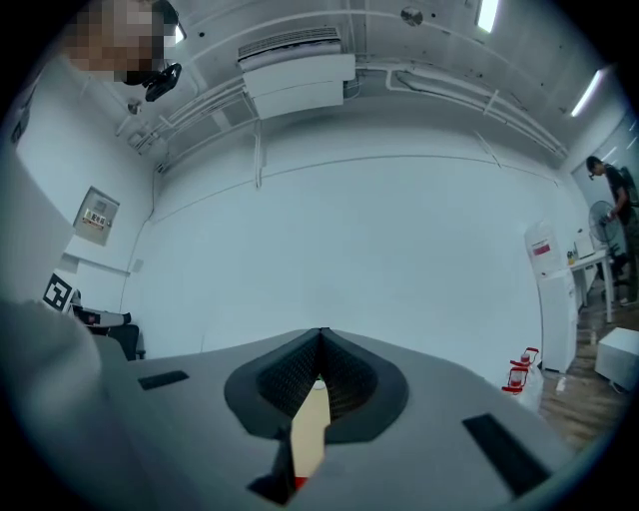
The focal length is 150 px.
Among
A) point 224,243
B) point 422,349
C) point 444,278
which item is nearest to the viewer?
point 422,349

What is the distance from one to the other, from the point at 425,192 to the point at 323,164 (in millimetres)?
804

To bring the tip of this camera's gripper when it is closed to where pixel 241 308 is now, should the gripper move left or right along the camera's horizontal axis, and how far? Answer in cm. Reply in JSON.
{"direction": "left", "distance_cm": 49.4}

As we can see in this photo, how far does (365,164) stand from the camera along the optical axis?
1.048 metres

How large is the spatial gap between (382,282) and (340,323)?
32.2 cm

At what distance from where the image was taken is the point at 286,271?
0.884 metres

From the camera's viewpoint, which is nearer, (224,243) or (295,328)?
(295,328)

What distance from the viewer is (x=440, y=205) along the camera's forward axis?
0.882 m

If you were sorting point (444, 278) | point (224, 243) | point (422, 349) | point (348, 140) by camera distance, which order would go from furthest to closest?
point (348, 140) → point (224, 243) → point (444, 278) → point (422, 349)

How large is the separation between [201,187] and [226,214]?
61.3cm

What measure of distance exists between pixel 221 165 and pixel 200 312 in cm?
143.1

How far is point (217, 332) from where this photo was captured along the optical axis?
0.825 meters

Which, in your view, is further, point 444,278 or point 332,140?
point 332,140

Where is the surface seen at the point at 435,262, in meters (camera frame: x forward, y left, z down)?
(0.785, -0.696, 0.046)

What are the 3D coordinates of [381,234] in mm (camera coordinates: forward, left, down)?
(877, -371, -130)

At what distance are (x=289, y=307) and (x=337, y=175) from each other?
976mm

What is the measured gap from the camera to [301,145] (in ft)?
3.945

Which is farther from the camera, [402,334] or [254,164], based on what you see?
[254,164]

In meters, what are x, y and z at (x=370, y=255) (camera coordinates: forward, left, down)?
(0.849, -0.289, 0.004)

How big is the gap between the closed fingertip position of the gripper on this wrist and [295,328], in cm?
78.0

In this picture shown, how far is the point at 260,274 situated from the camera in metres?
0.900

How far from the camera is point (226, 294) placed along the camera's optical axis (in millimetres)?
891

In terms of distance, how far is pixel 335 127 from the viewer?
1.236 m

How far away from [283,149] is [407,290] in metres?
1.527

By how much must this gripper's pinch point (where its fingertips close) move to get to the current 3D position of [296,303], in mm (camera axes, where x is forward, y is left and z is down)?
(718, 134, 222)

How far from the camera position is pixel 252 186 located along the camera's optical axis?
1.119 metres

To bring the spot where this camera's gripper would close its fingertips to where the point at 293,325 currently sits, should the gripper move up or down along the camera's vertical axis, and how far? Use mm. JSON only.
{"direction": "down", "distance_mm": 342}
